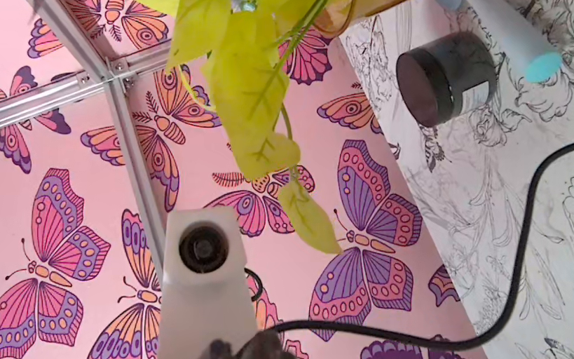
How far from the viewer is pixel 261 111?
0.693ft

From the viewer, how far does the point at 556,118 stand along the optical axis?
37.5 cm

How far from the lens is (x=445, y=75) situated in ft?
1.348

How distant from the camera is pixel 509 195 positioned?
482 millimetres

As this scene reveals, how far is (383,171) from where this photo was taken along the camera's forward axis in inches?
32.62

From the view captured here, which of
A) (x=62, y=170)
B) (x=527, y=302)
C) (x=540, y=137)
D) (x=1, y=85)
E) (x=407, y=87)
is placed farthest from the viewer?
(x=62, y=170)

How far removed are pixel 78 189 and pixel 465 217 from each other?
604mm

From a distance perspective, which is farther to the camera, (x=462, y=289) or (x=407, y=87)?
(x=462, y=289)

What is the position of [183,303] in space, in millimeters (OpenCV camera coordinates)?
(-45, 48, 206)

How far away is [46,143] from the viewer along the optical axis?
803 millimetres

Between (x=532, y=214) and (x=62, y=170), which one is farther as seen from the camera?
(x=62, y=170)

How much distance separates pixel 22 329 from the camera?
75.9 cm

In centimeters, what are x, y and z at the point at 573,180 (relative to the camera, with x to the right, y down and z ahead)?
(22.1, -0.3, 38.8)

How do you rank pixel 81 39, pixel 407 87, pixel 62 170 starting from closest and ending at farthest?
pixel 407 87
pixel 81 39
pixel 62 170

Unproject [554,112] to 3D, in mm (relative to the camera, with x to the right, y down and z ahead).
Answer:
(203, -51, 374)

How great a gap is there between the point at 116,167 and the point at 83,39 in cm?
22.5

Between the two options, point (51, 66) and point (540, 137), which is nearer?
point (540, 137)

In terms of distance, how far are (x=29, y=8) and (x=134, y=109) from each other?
255 millimetres

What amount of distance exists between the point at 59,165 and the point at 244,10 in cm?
69.0

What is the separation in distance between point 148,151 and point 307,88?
0.300 metres

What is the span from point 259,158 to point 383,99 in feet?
1.675

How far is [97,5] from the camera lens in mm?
646

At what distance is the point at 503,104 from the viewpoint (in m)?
0.431
